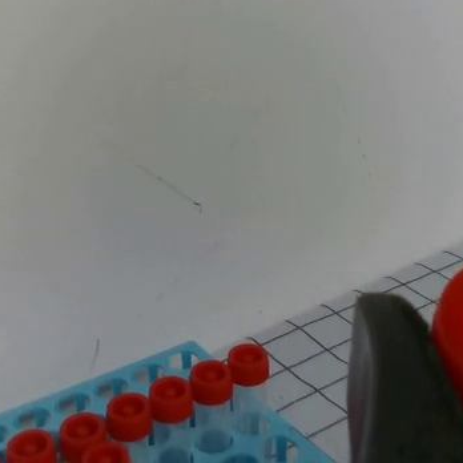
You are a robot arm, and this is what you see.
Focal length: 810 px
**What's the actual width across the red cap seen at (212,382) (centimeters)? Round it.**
That'd be about 3 cm.

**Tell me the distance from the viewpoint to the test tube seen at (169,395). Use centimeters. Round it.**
Looks like 53 cm.

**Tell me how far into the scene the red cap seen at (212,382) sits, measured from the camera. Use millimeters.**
Somewhere near 528 mm.

